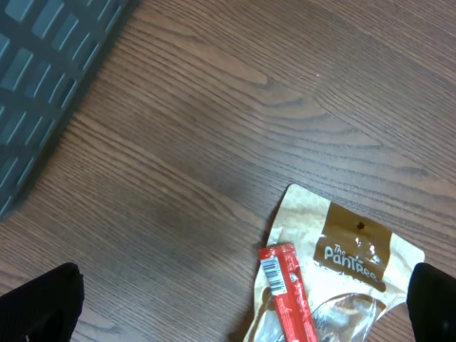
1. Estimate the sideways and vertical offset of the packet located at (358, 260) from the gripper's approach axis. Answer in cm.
right: 11.1 cm, down: 12.9 cm
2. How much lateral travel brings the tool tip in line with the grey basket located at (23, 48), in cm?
left: 12.3 cm
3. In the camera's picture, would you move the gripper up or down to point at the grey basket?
up
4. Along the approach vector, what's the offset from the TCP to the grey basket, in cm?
11.6 cm
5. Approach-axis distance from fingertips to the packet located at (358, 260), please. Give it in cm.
15.1 cm
